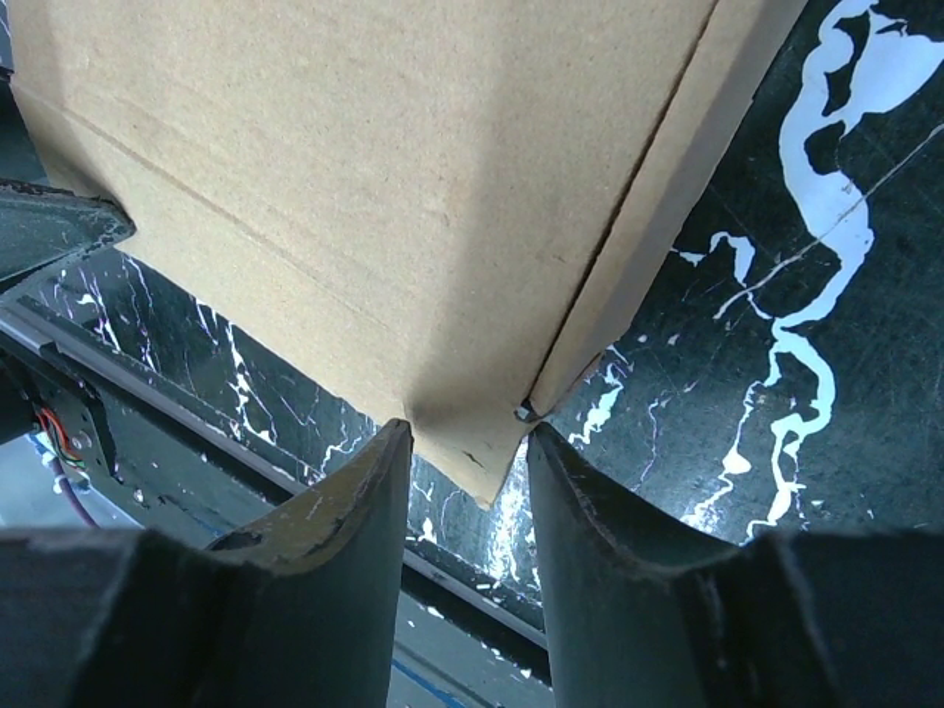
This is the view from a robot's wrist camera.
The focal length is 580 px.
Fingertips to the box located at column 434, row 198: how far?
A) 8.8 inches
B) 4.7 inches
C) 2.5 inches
C
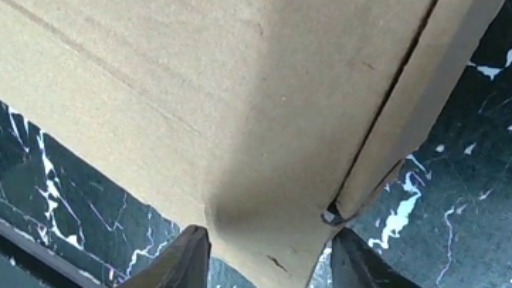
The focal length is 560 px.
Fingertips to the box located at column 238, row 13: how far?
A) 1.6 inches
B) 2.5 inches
B
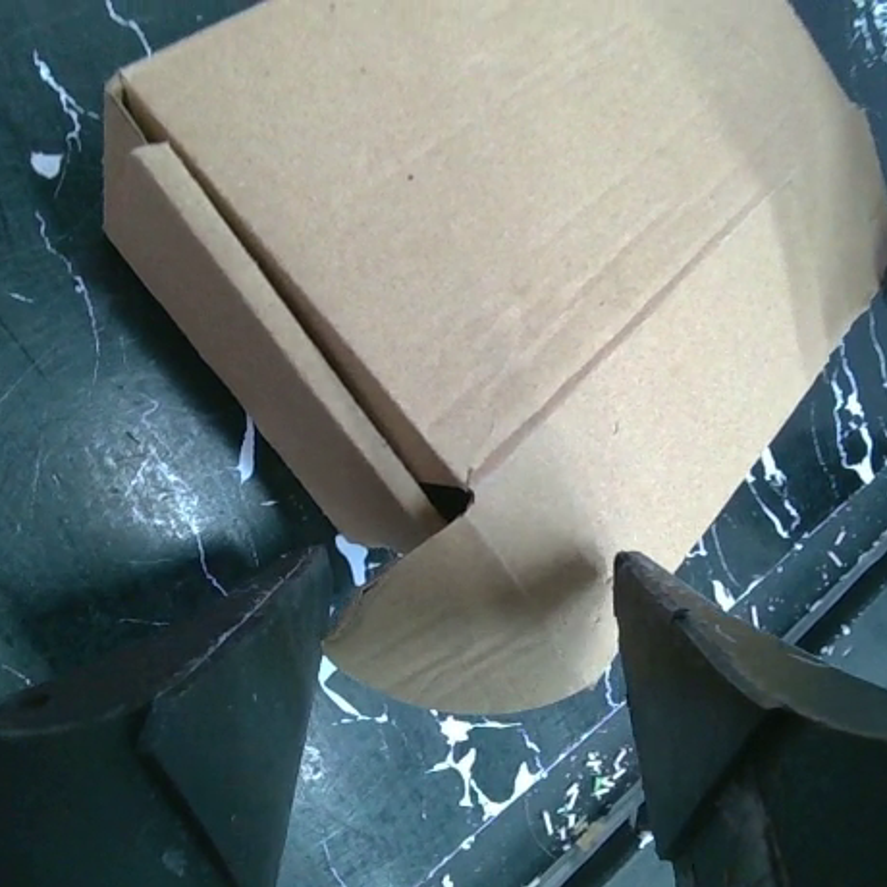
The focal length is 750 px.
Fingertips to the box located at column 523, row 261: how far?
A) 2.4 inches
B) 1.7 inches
A
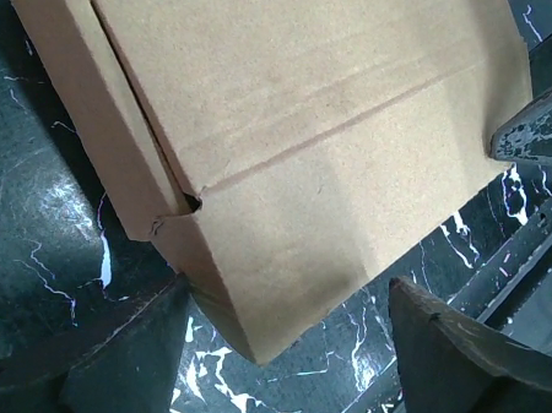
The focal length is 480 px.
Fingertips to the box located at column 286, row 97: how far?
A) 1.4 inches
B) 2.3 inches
B
